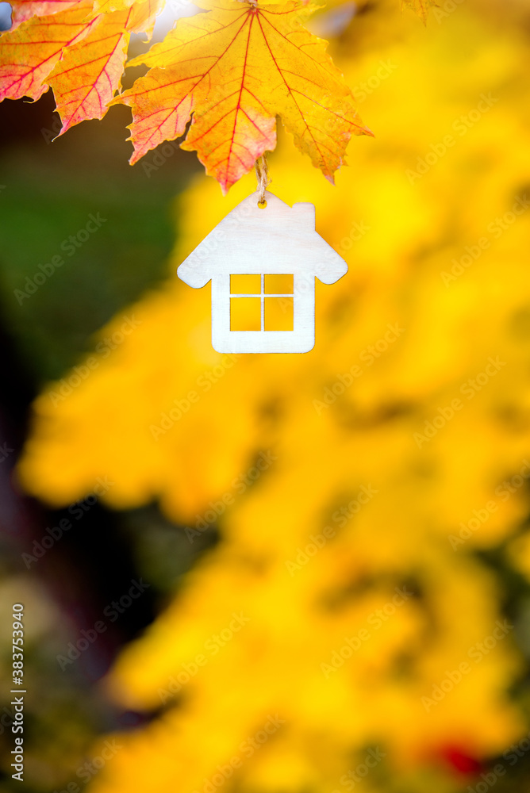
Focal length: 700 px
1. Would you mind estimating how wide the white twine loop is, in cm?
My estimate is 0.4 cm.
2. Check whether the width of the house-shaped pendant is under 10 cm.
Yes
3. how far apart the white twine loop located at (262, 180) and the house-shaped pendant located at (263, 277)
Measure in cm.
About 4.1 cm.
